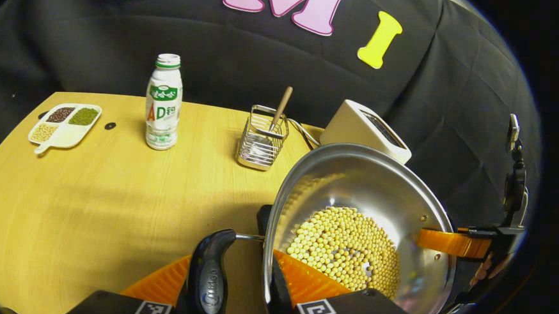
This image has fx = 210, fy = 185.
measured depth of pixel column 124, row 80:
17.5 inches
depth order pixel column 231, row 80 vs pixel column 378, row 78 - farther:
Pixel column 378, row 78
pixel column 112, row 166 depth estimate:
10.6 inches
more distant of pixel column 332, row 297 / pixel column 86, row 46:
Pixel column 86, row 46
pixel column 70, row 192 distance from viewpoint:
7.5 inches
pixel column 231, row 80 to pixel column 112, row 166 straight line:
18.0 inches
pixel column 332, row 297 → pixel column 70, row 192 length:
14.7 inches
